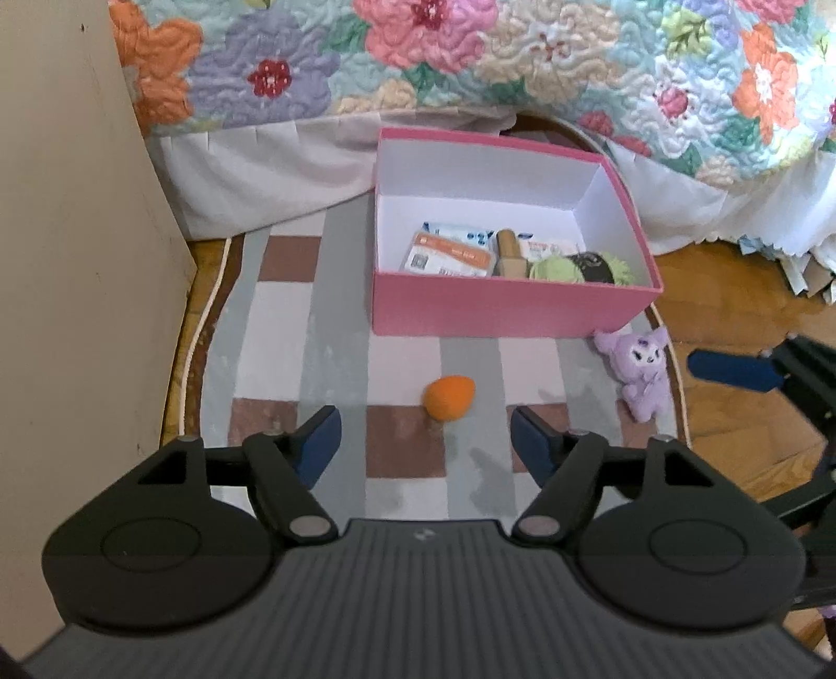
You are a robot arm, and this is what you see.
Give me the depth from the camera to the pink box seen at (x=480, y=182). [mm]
~469 mm
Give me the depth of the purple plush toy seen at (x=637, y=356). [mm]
~379 mm
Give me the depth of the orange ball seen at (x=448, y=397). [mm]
~333 mm
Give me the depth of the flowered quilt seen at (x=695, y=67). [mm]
~272 mm
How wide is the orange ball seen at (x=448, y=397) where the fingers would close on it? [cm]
~4.3 cm
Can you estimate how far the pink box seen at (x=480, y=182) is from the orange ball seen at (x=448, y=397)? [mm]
~282 mm
